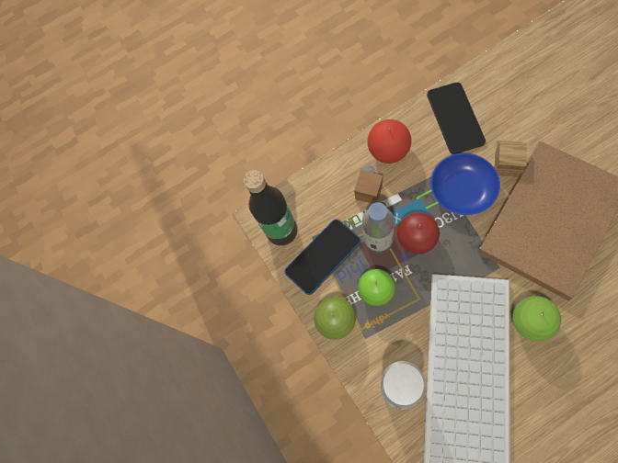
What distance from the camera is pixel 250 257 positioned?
188.3 cm

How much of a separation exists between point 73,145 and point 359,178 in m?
1.57

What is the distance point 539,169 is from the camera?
3.116 feet

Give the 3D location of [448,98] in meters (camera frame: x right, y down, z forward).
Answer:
(0.273, -0.260, 1.040)

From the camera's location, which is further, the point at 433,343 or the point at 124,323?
the point at 124,323

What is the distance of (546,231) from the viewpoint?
35.87 inches

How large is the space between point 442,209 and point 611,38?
0.50 m

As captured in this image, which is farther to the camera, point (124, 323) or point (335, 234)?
point (124, 323)

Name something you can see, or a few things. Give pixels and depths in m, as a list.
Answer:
- phone (455, 118): 1.024 m
- bottle (269, 209): 0.849 m
- cube (368, 187): 0.963 m

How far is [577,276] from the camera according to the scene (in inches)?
34.63

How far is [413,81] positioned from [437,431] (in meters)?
1.50

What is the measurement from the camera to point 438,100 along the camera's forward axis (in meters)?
1.04

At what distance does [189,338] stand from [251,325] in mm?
354

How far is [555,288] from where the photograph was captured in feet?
2.88

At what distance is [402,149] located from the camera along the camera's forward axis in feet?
3.16

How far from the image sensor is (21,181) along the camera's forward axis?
211.4 centimetres

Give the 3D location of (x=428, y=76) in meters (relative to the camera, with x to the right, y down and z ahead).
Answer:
(0.455, -0.591, 2.028)

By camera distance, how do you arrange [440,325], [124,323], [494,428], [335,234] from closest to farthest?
1. [494,428]
2. [440,325]
3. [335,234]
4. [124,323]
